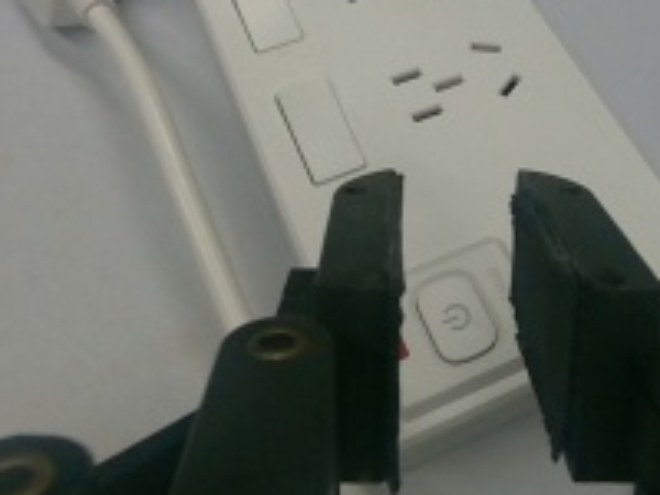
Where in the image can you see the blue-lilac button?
not in the image

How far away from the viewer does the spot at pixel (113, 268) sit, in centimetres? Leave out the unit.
19.1

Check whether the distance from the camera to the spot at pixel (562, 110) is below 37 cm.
yep

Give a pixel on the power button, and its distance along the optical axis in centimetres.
(453, 321), 14.9 cm

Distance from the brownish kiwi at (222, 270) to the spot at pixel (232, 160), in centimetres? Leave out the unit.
not in the image

